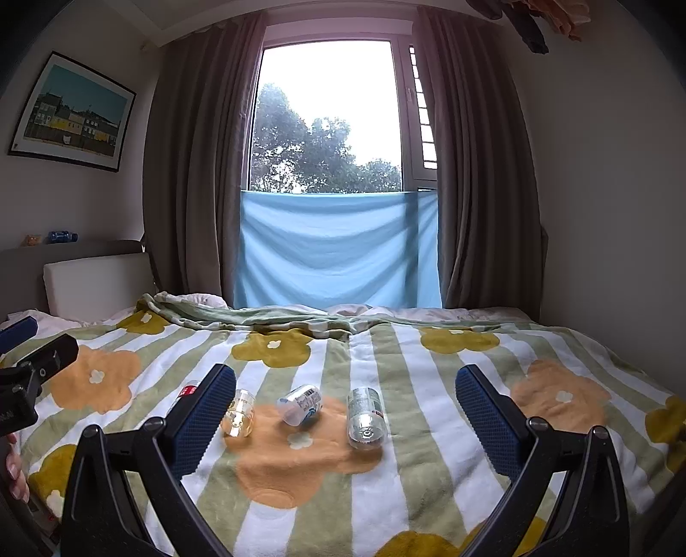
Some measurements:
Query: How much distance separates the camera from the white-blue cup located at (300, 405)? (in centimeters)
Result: 44.1 centimeters
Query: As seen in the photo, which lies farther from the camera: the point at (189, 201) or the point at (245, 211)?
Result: The point at (245, 211)
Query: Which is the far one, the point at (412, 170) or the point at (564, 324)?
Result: The point at (412, 170)
